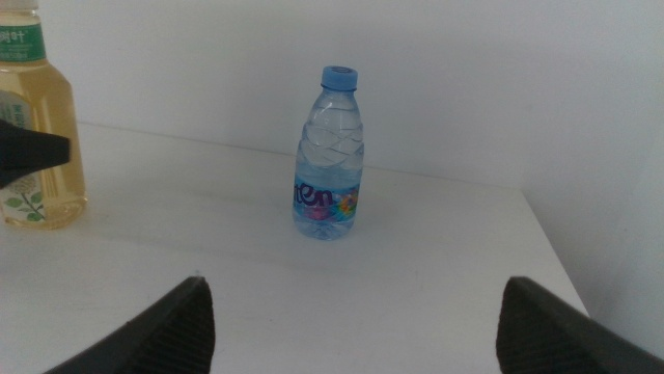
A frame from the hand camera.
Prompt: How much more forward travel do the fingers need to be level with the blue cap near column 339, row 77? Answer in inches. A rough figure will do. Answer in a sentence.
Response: Moving straight along its axis, the tool tip reaches the level of the blue cap near column 339, row 77 after 12 inches.

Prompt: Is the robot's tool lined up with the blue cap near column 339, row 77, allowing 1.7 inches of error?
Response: Yes.

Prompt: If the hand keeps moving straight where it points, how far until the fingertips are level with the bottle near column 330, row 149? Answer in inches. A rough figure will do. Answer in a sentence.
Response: For the fingertips to be even with the bottle near column 330, row 149, the arm must advance 12 inches.

